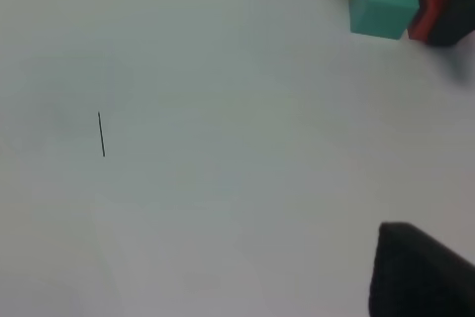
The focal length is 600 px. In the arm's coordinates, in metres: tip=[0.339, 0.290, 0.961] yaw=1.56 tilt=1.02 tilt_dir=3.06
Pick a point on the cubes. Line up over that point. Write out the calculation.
Cubes: pixel (383, 3)
Where the gripper would land: below the image
Error right in the image ~ 0.191 m
Error up in the image ~ 0.277 m
Image right, in the arm's axes = (cos(yaw), sin(yaw)) = (cos(1.56), sin(1.56)) = (0.011, 1.000)
Image up, in the arm's axes = (-sin(yaw), cos(yaw)) = (-1.000, 0.011)
Move = error right * image right + error up * image up = 0.191 * (0.011, 1.000) + 0.277 * (-1.000, 0.011) = (-0.275, 0.194) m
New position = tip + move = (0.339, 0.290) + (-0.275, 0.194) = (0.064, 0.484) m
Length of the move = sqrt((-0.275)**2 + 0.194**2) = 0.337 m
Lined up already (within 0.02 m)? 0.337 >= 0.02, so no
